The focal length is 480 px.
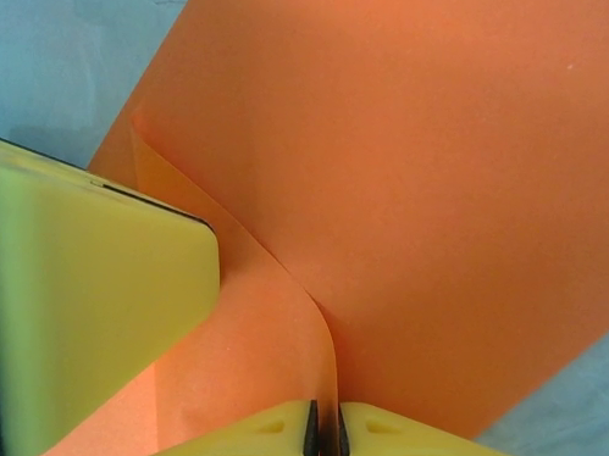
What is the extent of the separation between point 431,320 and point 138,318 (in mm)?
49

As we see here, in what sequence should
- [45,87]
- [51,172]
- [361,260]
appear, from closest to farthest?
1. [51,172]
2. [361,260]
3. [45,87]

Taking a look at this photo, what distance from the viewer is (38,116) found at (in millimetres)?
116

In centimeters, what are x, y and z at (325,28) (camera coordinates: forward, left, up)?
(8.7, -0.4, 3.6)

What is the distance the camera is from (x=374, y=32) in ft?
0.274

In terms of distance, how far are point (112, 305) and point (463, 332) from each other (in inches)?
2.22

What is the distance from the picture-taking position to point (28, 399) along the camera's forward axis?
5.5 centimetres

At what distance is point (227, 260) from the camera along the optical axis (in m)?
0.098

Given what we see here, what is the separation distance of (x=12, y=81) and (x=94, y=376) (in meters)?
0.089

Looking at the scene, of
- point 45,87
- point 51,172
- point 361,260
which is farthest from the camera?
point 45,87

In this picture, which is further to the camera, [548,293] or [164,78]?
[164,78]

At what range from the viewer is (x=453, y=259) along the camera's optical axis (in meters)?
0.081

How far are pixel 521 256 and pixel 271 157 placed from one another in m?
0.048

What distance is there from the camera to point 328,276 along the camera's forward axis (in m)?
0.090

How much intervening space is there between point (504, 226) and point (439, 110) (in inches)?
0.87

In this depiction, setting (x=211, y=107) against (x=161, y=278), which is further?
(x=211, y=107)

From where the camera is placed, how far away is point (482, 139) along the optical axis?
7.8 centimetres

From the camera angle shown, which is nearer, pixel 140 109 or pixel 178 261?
pixel 178 261

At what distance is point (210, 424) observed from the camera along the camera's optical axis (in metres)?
0.104

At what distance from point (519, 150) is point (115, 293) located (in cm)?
6.5

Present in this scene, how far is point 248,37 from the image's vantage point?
3.65 inches

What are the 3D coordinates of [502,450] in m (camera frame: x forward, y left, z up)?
(0.081, -0.034, -0.039)

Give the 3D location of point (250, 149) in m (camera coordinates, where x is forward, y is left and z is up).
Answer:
(0.095, 0.010, 0.015)
